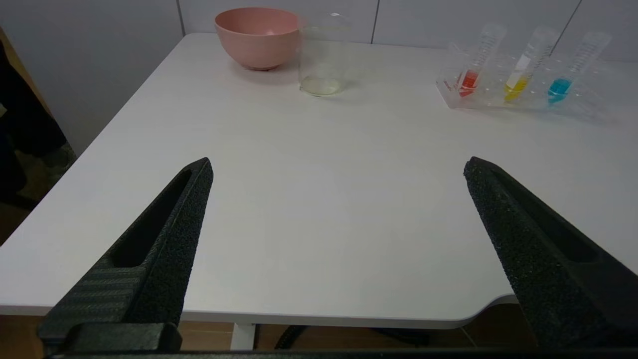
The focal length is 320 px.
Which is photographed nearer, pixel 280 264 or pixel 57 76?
pixel 280 264

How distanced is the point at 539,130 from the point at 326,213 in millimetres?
369

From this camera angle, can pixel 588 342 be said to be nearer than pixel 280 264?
Yes

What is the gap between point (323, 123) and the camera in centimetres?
45.8

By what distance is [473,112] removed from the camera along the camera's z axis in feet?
1.646

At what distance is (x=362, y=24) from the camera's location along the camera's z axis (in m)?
0.674

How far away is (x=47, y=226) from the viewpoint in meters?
0.304

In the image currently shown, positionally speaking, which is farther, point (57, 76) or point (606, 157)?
point (57, 76)

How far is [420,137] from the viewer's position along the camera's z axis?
44.6cm

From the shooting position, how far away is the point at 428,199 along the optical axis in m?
0.362

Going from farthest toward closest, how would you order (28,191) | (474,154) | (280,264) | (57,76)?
(28,191)
(57,76)
(474,154)
(280,264)

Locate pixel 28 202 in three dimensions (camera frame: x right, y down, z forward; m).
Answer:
(-0.882, 0.077, 0.976)

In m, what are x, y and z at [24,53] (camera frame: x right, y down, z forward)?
(-0.678, -0.288, 0.742)

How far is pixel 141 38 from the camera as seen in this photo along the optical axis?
703 mm

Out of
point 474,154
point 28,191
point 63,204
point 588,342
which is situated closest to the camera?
point 588,342

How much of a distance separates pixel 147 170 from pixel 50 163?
4.320 feet

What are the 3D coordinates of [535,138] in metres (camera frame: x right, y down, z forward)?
(0.319, -0.056, 0.463)

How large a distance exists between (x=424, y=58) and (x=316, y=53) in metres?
0.271

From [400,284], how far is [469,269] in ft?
0.230

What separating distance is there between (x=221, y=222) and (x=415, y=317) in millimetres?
199

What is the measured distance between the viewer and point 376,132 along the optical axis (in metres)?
0.450

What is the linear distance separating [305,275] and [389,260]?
8.0 centimetres

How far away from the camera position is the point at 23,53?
74.2cm
